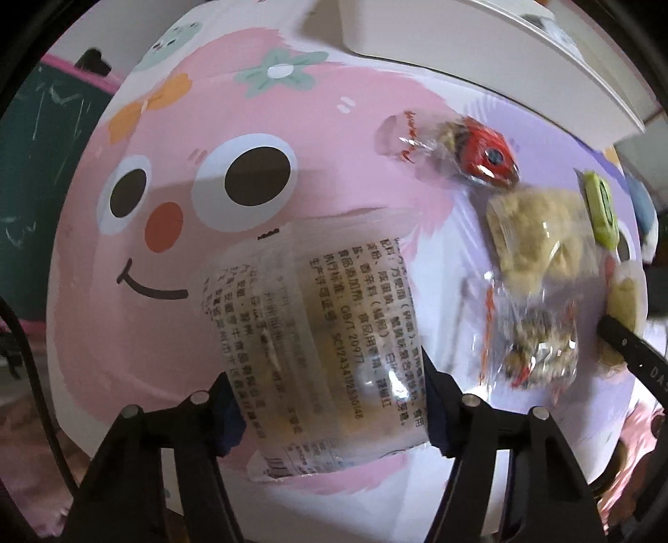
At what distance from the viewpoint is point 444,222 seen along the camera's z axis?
125 millimetres

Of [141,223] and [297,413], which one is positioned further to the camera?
[141,223]

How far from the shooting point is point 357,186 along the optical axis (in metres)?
0.128

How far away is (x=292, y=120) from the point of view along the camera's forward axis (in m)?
0.133

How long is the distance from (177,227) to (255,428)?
0.116m

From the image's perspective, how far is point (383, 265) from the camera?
82 millimetres

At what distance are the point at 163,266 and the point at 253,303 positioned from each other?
87mm

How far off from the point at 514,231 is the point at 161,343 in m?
0.200

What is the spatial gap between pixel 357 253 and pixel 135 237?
14.5 centimetres

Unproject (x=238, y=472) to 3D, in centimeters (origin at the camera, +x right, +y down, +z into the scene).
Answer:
(-5.5, 11.1, 11.3)

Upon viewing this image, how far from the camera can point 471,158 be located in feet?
0.346

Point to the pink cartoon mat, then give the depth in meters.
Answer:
(125, 334), 0.122 meters

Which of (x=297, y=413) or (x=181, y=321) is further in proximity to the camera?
(x=181, y=321)

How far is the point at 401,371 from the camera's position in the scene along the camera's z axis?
3.10 inches

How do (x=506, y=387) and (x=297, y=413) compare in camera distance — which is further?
(x=506, y=387)

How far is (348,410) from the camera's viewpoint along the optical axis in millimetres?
77

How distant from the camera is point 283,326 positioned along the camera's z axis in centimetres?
7.8

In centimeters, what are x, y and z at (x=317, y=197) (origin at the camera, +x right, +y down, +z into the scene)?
(-0.7, -4.4, 12.7)
